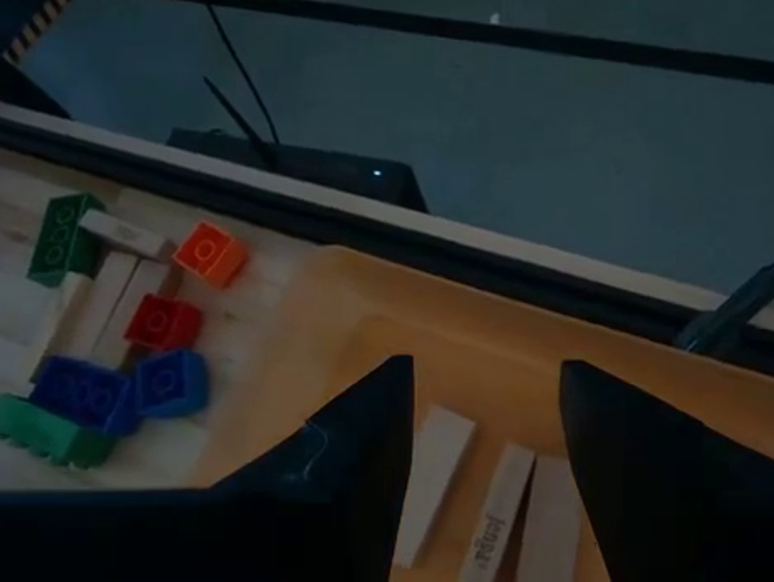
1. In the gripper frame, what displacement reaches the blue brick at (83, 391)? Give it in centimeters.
left 22.4; down 11.5; forward 18.0
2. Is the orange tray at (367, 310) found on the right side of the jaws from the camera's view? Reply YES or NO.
NO.
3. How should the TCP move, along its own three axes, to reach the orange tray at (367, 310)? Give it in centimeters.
left 5.6; down 7.2; forward 20.4
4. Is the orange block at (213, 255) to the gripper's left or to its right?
left
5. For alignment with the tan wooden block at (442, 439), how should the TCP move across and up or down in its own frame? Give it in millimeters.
left 11; down 114
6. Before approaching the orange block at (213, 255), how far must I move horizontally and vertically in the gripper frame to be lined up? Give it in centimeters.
left 15.7; down 4.6
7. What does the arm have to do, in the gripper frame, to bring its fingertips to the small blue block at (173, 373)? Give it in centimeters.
left 16.7; down 10.1; forward 17.8
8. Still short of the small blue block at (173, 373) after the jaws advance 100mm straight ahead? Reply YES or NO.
YES.
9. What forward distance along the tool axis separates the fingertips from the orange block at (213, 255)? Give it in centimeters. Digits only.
23.2
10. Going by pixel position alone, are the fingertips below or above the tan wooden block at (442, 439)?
Above.
